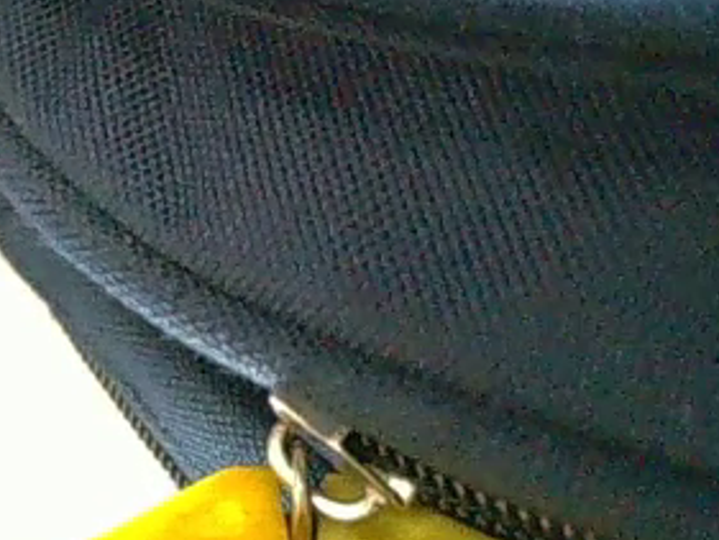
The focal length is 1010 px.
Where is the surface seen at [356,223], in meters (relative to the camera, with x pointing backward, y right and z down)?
(-0.091, 0.000, -0.004)

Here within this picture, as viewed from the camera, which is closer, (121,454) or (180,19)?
(180,19)

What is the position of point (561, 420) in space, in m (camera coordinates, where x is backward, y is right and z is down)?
(-0.086, 0.017, 0.012)

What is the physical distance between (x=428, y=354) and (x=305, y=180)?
2.0cm

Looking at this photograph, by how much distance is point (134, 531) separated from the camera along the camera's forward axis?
0.263 feet

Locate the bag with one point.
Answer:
[505,67]

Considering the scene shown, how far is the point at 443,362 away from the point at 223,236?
0.02 m

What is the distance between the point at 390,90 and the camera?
0.09 meters

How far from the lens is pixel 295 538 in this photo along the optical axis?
0.268ft

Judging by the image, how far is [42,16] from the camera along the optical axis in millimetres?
102

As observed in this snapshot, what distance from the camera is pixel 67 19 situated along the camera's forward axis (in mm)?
101

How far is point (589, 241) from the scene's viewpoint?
8.8 centimetres

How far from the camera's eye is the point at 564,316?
3.44 inches

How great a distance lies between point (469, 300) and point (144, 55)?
41 mm

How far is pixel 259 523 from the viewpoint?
82 mm

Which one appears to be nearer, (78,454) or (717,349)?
(717,349)

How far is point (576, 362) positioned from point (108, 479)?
144 mm

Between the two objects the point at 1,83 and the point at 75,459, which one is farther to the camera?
the point at 75,459
